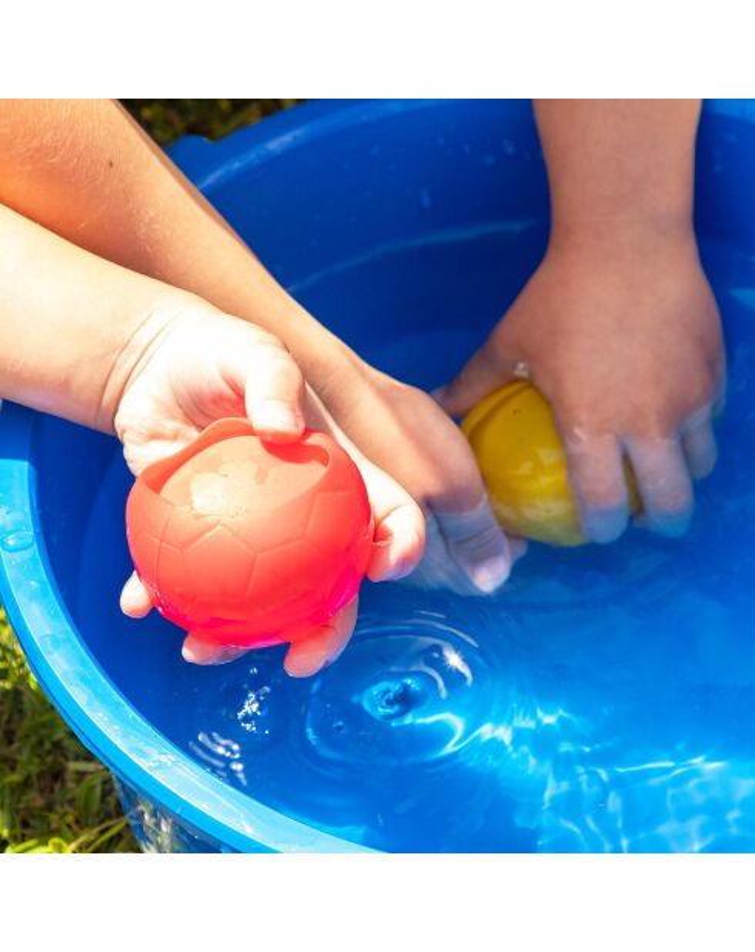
1. Can you see whether the yellow water balloon at (526, 465) or the red reusable water balloon at (250, 533) is farther from the camera? Use a full sentence.
Comparing the yellow water balloon at (526, 465) with the red reusable water balloon at (250, 533), the object at greater depth is the yellow water balloon.
2. Which object lies further away from the lens, point (17, 447) or point (447, 242)? Use a full sentence.
Between point (17, 447) and point (447, 242), the one lying at greater depth is point (447, 242).
3. What's the range from the camera to point (100, 214)? Use a full sentence.
Point (100, 214) appears at a camera distance of 58.2 centimeters.
